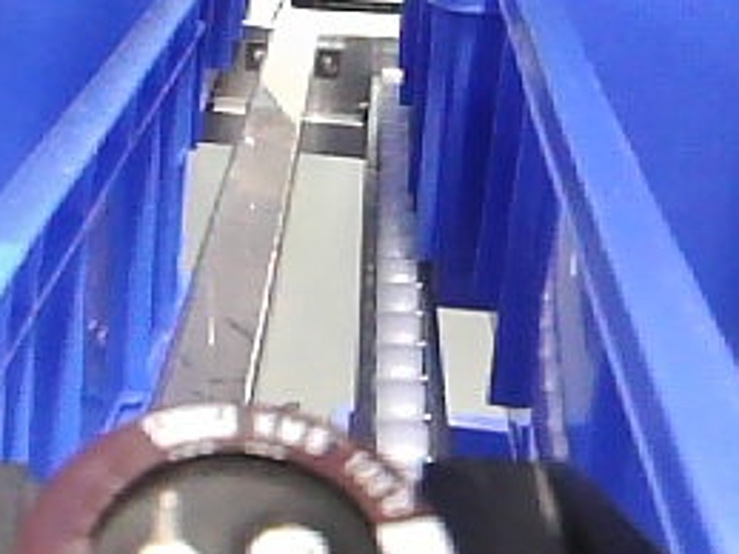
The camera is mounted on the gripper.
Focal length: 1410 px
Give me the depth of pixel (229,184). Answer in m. 0.75 meters
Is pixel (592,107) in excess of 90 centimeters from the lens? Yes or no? no
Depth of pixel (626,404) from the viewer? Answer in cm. 28 centimeters
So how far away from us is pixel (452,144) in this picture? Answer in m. 0.67 meters
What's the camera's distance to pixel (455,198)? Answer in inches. 27 inches
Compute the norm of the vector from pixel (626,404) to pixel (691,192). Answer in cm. 38 centimeters
